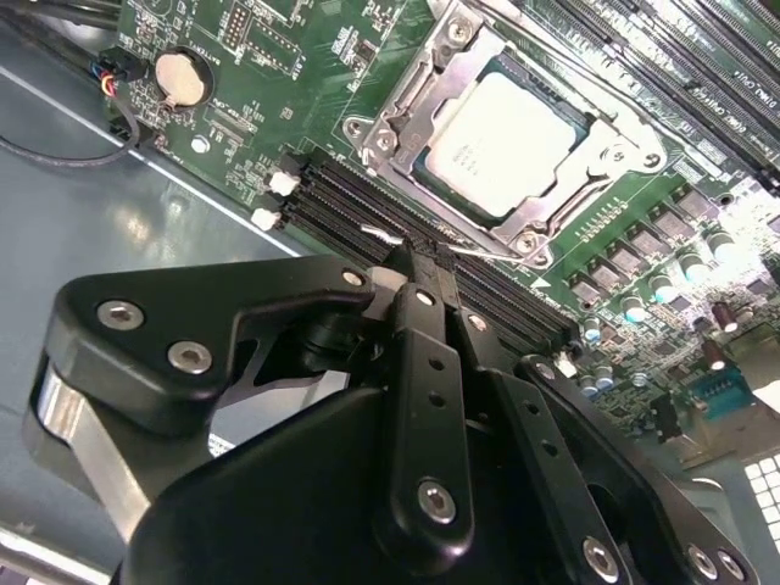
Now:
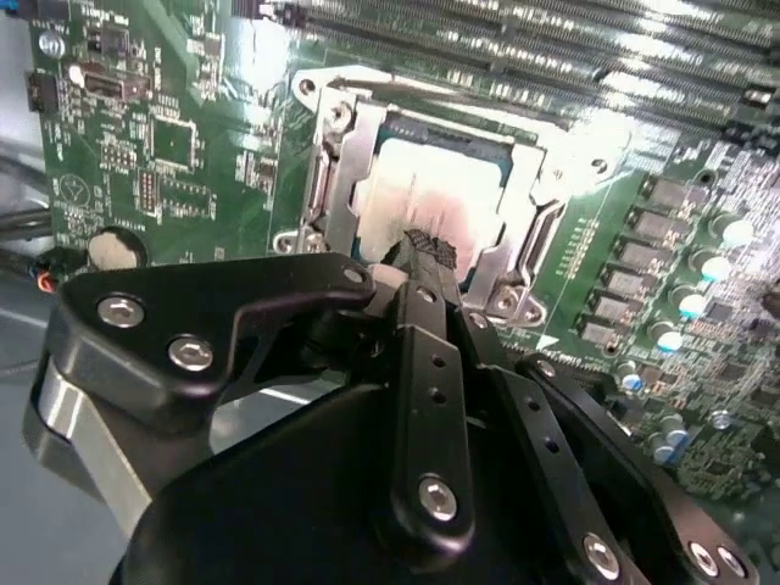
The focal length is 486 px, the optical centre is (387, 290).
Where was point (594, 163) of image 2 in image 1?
[649, 157]
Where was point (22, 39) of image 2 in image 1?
out of view
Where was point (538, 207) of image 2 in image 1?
[589, 177]
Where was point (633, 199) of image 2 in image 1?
[662, 196]
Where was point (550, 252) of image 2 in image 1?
[579, 216]
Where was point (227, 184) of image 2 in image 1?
[320, 52]
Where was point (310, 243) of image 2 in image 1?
[381, 136]
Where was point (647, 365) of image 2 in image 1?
[608, 325]
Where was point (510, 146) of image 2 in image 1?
[592, 118]
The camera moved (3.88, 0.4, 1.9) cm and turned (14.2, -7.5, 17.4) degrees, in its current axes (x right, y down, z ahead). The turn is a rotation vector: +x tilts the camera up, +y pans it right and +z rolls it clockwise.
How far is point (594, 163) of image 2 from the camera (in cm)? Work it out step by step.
Same point in image 1: (649, 157)
Lens distortion: small
Without the rotation = (649, 157) rotated by (-14.2, 7.5, -17.4) degrees = (682, 192)
Shift in x = 682 - 594 = 88 px
Pixels from centre = 682 - 387 = 295 px
Depth = (focal length * move right - pixels from centre * move ahead) / shift = (486 * 3.88 - 295 * 1.9) / 88 = (1885.68 - 560.5) / 88 = 1325.18 / 88 = 15.1 cm
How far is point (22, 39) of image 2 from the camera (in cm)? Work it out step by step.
Same point in image 1: out of view, so can't triangulate
Depth by eye ~ 17.3 cm
